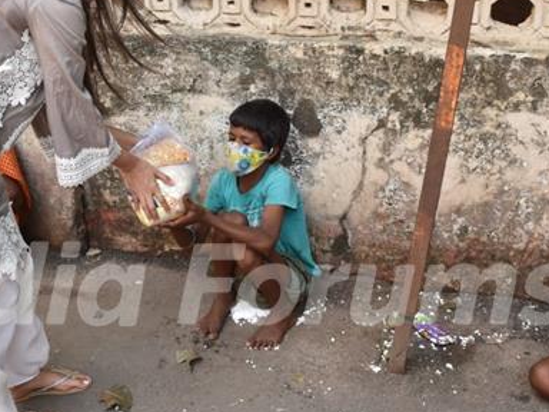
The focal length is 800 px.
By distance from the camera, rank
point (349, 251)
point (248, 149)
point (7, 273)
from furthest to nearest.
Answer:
point (349, 251), point (248, 149), point (7, 273)

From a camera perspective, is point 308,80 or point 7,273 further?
point 308,80

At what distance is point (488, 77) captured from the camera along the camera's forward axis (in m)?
2.97

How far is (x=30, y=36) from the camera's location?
2.13 metres

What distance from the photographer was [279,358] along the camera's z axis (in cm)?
307

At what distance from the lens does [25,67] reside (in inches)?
85.0

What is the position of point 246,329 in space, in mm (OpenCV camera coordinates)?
(-113, 493, 3215)

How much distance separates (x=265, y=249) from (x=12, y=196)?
117 cm

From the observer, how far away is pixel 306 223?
3.41 m

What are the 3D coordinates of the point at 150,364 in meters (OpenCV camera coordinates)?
(-0.47, 0.60, 3.05)

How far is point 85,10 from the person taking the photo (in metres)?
2.12

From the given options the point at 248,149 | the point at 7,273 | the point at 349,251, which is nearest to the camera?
the point at 7,273

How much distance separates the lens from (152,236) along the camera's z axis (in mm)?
3621

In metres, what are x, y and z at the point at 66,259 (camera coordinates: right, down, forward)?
(-0.95, 0.24, 3.59)

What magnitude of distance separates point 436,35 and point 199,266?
1.42 meters

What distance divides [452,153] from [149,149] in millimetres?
1210

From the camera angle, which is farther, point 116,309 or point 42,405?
point 116,309

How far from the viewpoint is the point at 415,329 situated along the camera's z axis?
323cm

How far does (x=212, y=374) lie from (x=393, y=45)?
55.4 inches

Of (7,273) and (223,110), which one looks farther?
(223,110)

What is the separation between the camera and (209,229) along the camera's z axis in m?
3.42

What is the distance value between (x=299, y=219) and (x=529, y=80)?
100cm

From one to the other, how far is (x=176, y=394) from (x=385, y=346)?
2.71 ft
